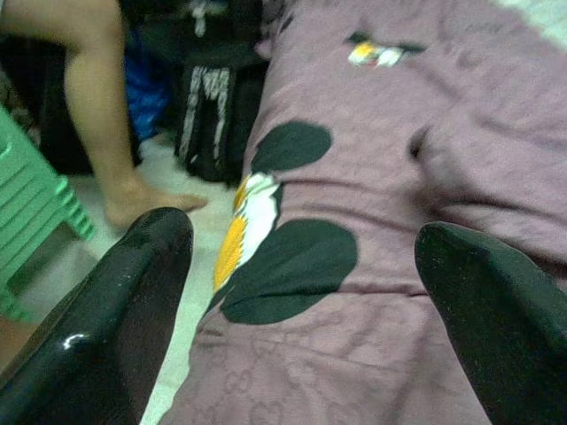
I need to know which is nearer the camera, the spot at (388, 247) or the spot at (21, 220).
The spot at (388, 247) is in front.

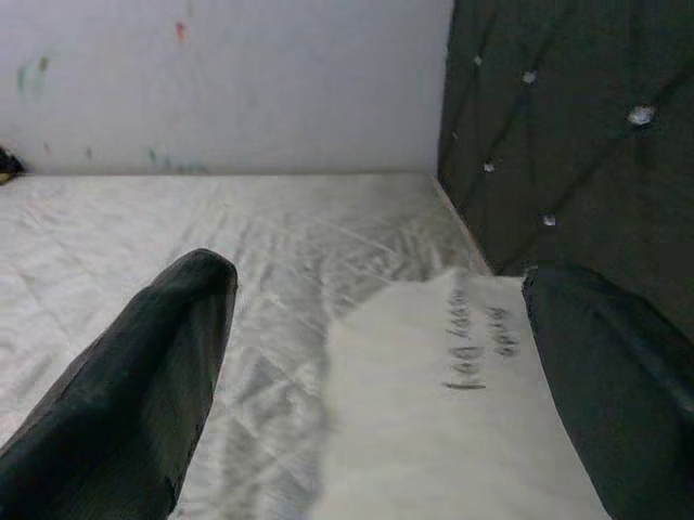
I need to know which is nearer the camera, the pillow at pixel (455, 412) or the spot at (323, 283).
The pillow at pixel (455, 412) is in front.

